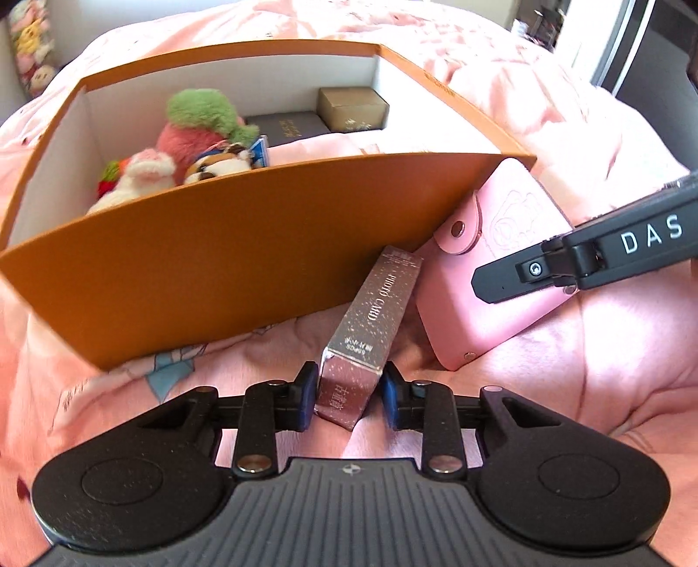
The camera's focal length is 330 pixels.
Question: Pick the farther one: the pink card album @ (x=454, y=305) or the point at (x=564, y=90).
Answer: the point at (x=564, y=90)

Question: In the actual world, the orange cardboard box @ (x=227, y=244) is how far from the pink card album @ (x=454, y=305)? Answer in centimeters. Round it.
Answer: 12 cm

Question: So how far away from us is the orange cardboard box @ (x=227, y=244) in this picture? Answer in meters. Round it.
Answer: 0.13 m

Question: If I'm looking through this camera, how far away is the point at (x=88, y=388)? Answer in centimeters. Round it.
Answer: 14 cm

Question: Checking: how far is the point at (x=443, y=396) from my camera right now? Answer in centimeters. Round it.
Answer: 9 cm

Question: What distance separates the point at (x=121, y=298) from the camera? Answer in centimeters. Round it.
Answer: 12 cm

